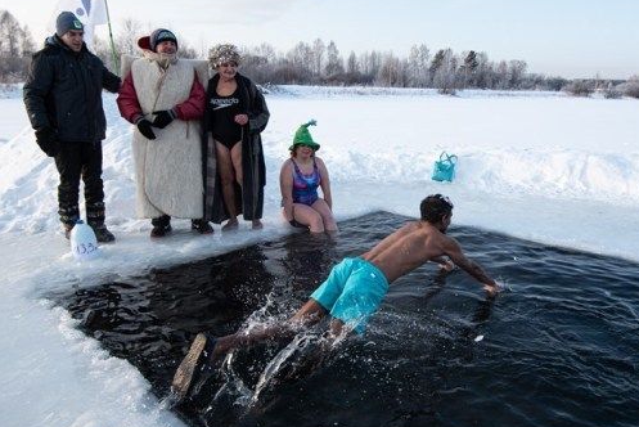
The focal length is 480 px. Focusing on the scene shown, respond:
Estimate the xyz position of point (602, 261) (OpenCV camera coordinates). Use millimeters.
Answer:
(2864, 490, 4760)

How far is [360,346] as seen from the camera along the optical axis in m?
3.18

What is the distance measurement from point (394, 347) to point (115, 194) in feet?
14.3

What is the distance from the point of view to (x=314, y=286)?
13.6 ft

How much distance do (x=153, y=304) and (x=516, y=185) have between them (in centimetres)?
647

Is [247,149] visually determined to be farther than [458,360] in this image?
Yes

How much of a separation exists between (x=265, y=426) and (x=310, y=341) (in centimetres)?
72

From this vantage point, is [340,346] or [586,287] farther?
[586,287]

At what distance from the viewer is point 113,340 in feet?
10.7

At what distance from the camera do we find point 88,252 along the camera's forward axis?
15.0ft

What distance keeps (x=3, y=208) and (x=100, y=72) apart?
95.7 inches

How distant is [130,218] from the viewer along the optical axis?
5.93m

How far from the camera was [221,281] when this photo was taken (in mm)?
4233

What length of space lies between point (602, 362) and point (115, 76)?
4.94 m

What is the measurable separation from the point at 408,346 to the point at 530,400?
82 cm

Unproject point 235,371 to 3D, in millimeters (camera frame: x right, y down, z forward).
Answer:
(-507, 958, 2883)

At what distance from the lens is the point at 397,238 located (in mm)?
3473

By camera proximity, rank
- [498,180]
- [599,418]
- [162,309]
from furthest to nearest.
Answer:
1. [498,180]
2. [162,309]
3. [599,418]

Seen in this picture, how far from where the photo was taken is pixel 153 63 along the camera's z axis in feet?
15.6

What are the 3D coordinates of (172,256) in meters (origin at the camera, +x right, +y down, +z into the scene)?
(-1.46, 0.43, 4.78)

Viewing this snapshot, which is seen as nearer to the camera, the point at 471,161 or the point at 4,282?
the point at 4,282

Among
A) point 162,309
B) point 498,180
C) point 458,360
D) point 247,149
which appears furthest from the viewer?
point 498,180

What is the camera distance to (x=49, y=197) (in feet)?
19.8
